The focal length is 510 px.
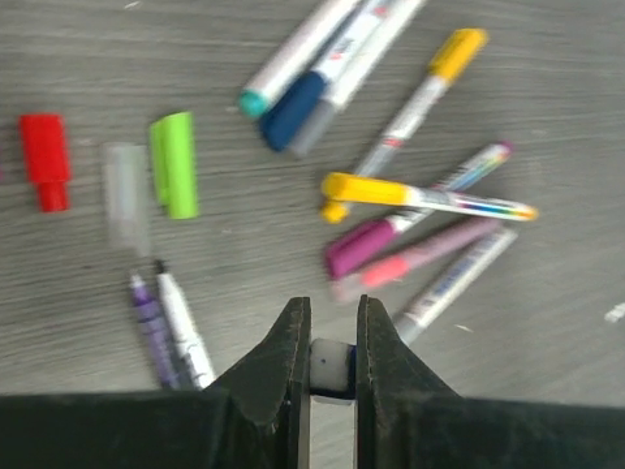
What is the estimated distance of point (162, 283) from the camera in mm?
207

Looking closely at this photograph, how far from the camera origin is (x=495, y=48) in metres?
0.304

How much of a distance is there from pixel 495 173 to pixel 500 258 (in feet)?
0.173

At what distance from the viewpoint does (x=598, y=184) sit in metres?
0.363

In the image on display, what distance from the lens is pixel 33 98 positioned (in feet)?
0.616

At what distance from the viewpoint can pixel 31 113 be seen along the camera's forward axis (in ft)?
0.616

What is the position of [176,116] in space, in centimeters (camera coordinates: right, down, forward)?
(-5.3, -4.6, 20.2)

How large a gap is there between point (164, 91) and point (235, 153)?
3.7 centimetres

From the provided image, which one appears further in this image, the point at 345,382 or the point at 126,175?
the point at 126,175

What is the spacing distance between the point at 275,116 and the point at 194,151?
0.039 m

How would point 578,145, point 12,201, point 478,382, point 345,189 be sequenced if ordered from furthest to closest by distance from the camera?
point 578,145, point 478,382, point 345,189, point 12,201

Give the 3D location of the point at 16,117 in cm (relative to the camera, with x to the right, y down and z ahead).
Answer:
(-10.5, -4.1, 18.5)

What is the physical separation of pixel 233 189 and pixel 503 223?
17.8 centimetres

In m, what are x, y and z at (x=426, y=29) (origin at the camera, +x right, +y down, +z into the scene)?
(0.062, -0.111, 0.277)

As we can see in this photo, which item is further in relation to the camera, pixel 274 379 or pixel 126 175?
pixel 126 175

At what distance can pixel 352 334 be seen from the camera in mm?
260

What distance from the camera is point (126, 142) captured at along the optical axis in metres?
0.204

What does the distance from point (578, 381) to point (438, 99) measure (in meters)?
0.236

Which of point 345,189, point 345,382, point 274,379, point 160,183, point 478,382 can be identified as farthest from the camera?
point 478,382

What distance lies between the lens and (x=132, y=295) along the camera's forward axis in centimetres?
20.5

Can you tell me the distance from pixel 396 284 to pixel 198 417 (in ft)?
0.788

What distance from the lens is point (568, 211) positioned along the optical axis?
13.62 inches

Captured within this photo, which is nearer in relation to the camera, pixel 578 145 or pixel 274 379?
pixel 274 379
